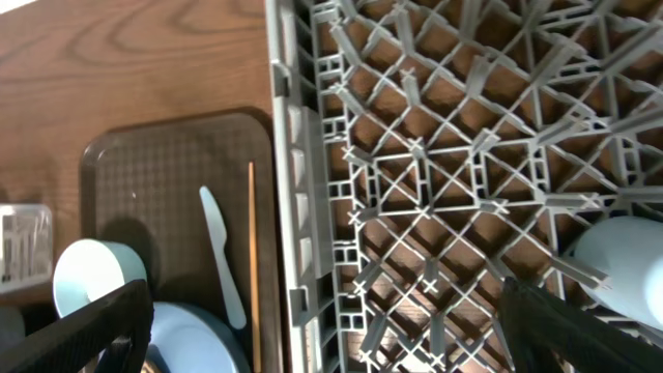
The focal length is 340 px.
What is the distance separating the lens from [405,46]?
315 mm

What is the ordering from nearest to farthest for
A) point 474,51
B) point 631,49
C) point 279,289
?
point 631,49, point 474,51, point 279,289

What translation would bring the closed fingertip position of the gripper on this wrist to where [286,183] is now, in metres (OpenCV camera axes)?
(-0.034, -0.036, 0.180)

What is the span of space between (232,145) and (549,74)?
1.075 feet

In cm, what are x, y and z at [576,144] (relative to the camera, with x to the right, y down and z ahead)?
(21.5, -3.5, 28.9)

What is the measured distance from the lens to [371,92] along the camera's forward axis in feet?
1.150

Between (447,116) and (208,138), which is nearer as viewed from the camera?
(447,116)

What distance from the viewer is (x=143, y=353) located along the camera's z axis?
3.33 inches

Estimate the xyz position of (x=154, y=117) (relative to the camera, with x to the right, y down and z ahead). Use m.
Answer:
(-0.231, -0.089, 0.445)

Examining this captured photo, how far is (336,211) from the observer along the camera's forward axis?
359mm

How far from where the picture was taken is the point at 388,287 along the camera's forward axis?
0.341 m

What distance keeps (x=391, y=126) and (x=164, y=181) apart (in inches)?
11.68

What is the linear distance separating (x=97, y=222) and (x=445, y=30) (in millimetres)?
500

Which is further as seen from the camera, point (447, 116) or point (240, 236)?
point (240, 236)

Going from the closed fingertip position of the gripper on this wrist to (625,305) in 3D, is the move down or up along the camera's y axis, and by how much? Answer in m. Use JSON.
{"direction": "down", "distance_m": 0.044}

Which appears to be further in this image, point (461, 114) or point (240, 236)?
point (240, 236)

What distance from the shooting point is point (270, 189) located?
1.252 feet

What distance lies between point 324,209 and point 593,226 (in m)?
0.230

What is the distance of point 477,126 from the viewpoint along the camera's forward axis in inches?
12.52

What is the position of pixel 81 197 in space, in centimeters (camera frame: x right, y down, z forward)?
(-35.2, 1.8, 47.4)

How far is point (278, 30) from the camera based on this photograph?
0.289 metres

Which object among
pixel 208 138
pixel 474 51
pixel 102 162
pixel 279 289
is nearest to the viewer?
pixel 474 51

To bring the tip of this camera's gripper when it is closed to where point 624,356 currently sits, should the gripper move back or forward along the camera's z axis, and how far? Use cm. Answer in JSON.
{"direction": "back", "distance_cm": 3.7}

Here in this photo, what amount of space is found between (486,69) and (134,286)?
0.825 feet

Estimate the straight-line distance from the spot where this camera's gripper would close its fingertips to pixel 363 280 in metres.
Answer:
0.199

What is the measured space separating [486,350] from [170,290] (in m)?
0.363

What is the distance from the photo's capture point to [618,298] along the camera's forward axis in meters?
0.222
